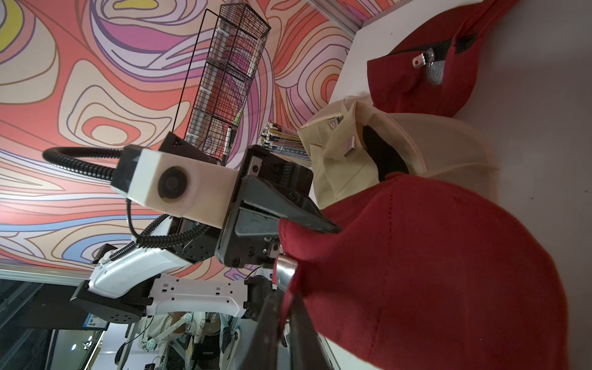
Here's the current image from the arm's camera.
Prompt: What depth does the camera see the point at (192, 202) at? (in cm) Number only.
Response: 13.9

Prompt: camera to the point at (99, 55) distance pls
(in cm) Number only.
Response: 53.0

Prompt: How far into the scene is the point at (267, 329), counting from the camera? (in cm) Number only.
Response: 7.0

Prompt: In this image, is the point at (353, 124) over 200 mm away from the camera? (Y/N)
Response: Y

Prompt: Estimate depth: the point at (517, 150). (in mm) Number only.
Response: 249

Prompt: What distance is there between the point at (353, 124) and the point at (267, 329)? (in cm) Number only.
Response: 25.9

